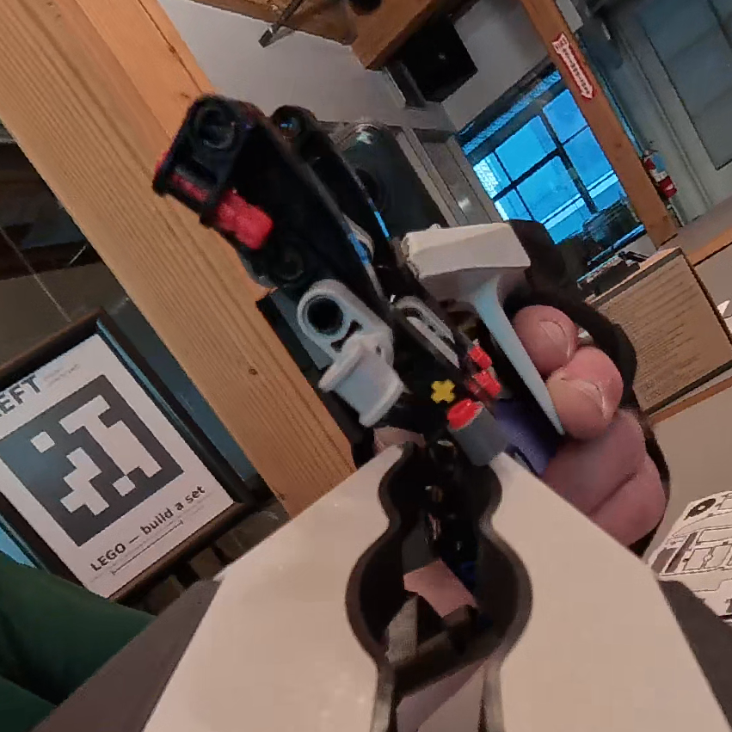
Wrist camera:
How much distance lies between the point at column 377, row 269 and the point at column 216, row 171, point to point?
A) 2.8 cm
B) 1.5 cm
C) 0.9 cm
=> A
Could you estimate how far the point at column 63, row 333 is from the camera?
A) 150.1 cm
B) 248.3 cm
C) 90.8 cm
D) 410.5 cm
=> C
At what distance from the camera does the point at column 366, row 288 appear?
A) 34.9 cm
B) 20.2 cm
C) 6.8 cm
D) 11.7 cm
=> D
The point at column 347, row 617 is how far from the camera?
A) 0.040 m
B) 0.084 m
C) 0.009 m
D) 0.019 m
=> B
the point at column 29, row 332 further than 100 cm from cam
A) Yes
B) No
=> A
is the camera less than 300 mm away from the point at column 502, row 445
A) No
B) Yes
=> B
